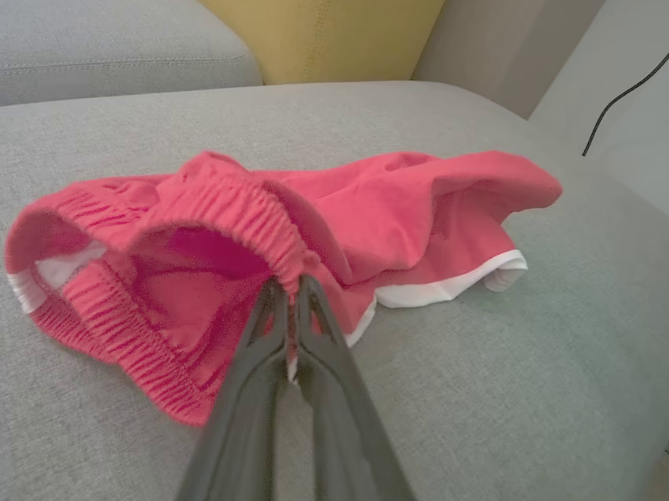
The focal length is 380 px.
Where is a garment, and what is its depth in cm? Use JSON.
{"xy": [363, 235], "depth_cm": 21.2}
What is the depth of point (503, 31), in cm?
66.0
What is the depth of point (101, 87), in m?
0.49
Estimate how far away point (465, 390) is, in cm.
21.6
